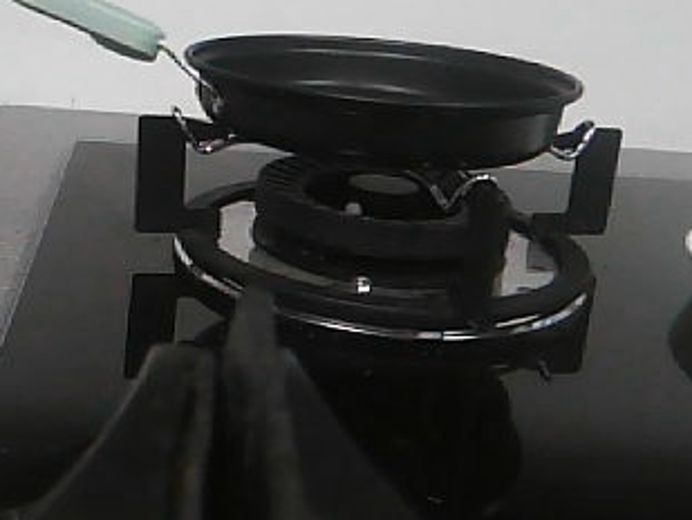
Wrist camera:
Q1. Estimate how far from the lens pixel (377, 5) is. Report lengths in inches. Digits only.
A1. 28.8

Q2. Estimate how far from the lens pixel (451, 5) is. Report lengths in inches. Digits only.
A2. 29.1

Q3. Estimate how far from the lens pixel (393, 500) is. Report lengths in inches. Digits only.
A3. 3.6

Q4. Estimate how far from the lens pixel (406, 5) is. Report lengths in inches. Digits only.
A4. 29.0

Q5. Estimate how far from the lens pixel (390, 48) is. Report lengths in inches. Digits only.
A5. 21.3

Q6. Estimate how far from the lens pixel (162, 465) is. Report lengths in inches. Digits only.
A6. 3.6

